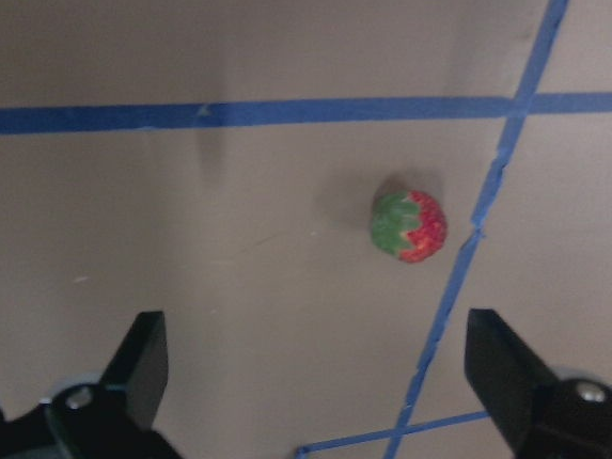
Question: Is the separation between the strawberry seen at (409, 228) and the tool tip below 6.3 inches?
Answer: yes

